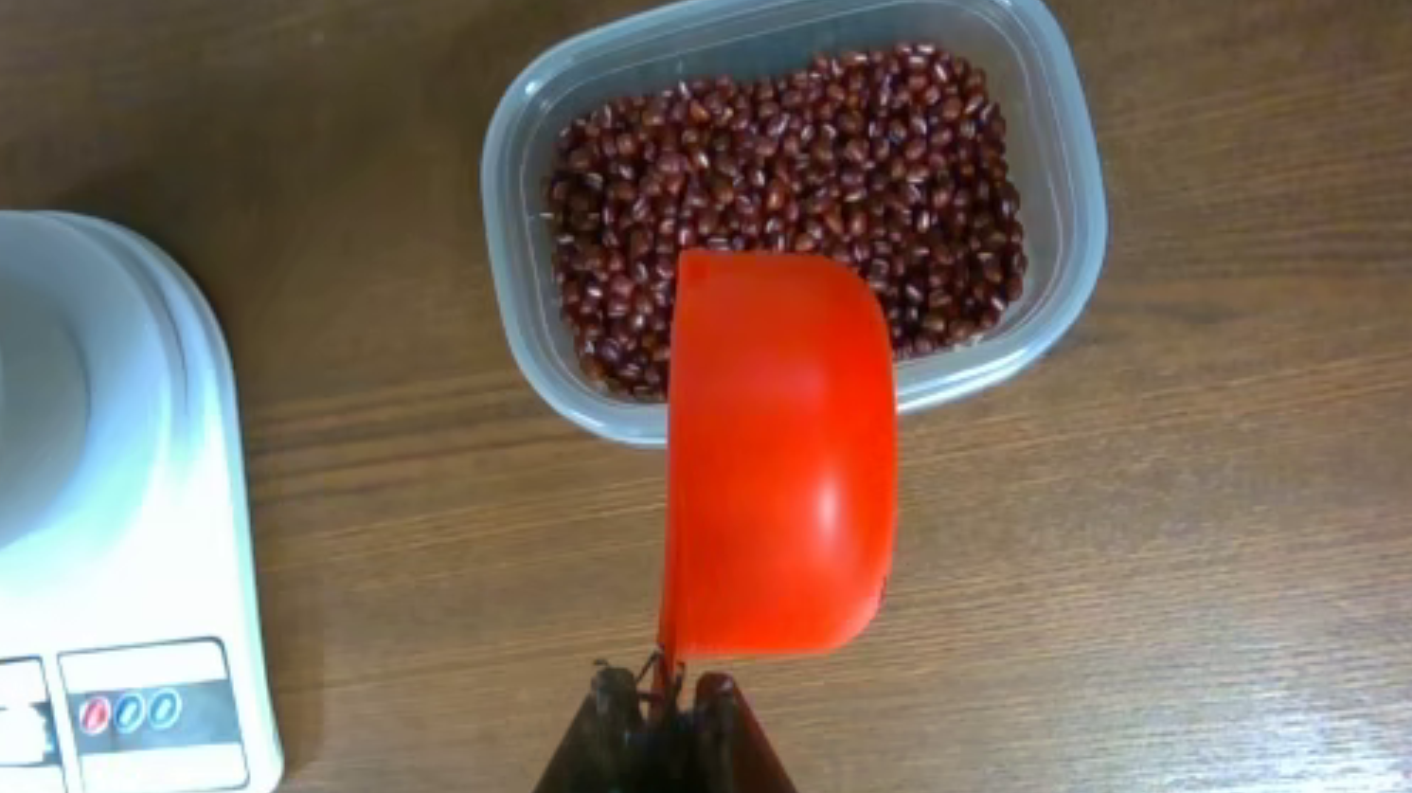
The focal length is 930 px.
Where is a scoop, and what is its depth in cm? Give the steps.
Position in the image: (779, 351)
Opposite edges: (773, 653), (789, 256)
Span in the image = √((789 − 773)² + (653 − 256)²) = 397 px
Physical span ≈ 4.5 cm
Depth = focal length × physical span / span in the image = 930 × 4.5 / 397 = 10.5 cm
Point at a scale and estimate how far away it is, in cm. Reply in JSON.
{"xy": [72, 692], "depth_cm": 32.9}
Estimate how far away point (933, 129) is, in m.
0.270
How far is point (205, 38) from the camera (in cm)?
36.0
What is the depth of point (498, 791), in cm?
32.2
